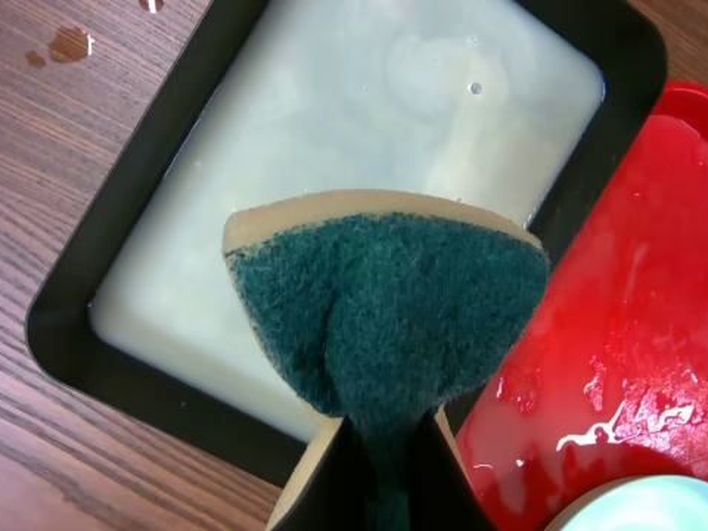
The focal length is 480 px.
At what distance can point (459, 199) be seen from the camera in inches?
9.73

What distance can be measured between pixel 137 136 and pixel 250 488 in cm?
18.2

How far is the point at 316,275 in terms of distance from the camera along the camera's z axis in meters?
0.077

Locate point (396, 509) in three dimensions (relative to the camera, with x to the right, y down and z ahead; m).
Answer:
(0.008, 0.043, 0.084)

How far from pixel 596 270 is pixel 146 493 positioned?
0.268m

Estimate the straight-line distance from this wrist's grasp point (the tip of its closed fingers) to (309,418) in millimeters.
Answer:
166

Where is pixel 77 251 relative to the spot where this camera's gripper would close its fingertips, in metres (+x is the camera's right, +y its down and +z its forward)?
(-0.119, -0.040, 0.109)

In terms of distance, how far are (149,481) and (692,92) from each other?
13.70 inches

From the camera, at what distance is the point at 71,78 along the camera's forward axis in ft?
0.757

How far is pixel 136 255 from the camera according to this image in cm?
23.7

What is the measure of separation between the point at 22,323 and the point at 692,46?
38.1 centimetres

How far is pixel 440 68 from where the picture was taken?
241 mm

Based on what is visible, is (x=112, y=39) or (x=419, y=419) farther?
(x=112, y=39)

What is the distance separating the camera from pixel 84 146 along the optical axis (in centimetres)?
23.4

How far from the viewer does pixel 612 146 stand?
0.730ft

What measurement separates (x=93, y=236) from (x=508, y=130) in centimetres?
20.2

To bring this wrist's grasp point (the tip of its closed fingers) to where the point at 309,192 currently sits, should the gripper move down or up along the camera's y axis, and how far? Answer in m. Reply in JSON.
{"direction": "up", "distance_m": 0.070}

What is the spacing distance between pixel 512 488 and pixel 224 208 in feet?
0.726

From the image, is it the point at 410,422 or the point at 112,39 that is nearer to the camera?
the point at 410,422

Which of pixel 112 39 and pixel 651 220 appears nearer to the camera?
pixel 112 39

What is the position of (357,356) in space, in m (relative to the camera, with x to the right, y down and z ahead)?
(0.001, 0.015, 0.079)

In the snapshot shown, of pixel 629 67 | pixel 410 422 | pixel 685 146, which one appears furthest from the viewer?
pixel 685 146

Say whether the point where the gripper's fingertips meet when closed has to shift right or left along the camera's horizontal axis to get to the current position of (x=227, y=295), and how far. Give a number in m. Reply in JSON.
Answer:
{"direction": "left", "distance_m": 0.069}

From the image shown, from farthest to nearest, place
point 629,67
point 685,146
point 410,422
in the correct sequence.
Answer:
point 685,146
point 629,67
point 410,422

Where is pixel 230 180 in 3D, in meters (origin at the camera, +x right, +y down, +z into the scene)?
(-0.059, -0.041, 0.239)

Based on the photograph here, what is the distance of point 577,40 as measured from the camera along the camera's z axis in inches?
9.42

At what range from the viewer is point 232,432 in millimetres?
231
